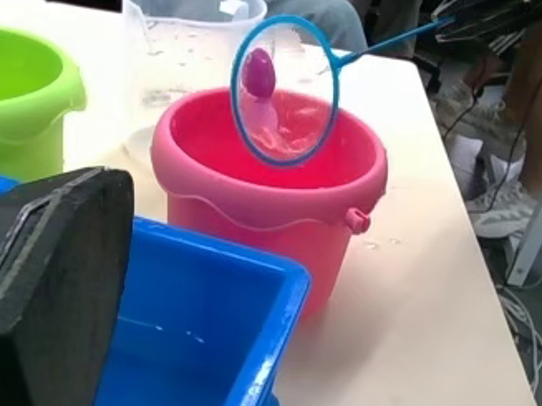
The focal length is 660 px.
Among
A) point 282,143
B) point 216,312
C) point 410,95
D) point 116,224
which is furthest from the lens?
point 410,95

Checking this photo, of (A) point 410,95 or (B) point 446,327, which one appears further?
(A) point 410,95

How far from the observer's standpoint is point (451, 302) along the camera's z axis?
36.2 centimetres

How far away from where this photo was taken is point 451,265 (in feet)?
1.282

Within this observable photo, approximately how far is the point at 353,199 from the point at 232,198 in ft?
0.171

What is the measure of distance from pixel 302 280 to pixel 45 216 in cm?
17.5

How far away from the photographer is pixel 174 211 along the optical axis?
0.992 feet

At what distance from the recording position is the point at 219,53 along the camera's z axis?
1.316ft

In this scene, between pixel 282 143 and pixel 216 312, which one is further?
pixel 282 143

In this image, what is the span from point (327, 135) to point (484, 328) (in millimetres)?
137

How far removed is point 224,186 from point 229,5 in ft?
0.707

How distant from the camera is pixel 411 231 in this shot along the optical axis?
0.415m

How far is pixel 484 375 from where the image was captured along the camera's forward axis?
1.033 feet

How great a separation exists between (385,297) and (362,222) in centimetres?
9.5

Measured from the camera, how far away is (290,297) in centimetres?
23.2

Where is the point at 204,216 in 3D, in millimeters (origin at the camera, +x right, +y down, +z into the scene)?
(-28, 6, 284)

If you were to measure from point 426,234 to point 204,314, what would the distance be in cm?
19.9

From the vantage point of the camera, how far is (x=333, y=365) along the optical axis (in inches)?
12.21

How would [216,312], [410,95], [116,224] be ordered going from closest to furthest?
[116,224] < [216,312] < [410,95]

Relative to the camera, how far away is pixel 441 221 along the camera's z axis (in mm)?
423

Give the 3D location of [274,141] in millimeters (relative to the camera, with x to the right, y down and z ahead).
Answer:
(2, -31, 338)

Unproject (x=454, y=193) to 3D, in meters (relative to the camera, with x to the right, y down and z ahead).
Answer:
(0.126, -0.006, 0.439)
